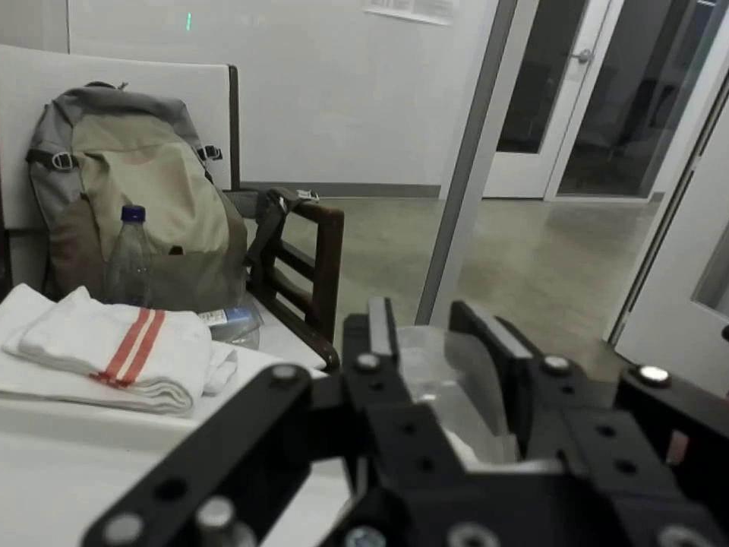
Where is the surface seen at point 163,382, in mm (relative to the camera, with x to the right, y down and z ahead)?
(-161, 88, 436)

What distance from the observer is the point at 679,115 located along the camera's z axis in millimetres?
4069

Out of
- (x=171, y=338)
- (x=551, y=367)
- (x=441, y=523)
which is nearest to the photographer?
(x=441, y=523)

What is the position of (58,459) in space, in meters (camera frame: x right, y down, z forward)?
(-0.229, 0.139, 0.400)

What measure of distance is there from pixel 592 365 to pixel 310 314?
5.083 ft

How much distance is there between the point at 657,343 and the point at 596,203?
7.333 ft

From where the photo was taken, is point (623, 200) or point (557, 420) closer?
point (557, 420)

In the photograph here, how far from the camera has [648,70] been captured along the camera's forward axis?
12.486ft

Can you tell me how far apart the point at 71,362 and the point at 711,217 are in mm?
2170

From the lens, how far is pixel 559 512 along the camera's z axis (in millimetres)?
90

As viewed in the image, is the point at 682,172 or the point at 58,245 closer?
the point at 58,245

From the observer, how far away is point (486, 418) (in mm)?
141

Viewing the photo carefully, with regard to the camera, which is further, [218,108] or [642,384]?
[218,108]

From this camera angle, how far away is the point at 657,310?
222.5cm

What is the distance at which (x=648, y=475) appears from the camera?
0.298ft

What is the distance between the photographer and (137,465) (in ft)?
1.334

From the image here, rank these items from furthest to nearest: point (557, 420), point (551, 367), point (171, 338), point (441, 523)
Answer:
1. point (171, 338)
2. point (551, 367)
3. point (557, 420)
4. point (441, 523)

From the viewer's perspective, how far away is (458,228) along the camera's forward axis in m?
1.557

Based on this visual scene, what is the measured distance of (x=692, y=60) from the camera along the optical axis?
12.841 feet

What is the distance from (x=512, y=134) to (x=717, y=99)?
5.580 ft

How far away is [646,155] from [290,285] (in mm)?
3880

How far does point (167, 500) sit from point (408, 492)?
0.037m

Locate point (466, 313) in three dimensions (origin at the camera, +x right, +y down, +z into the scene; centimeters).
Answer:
(3.0, 1.2, 16.9)
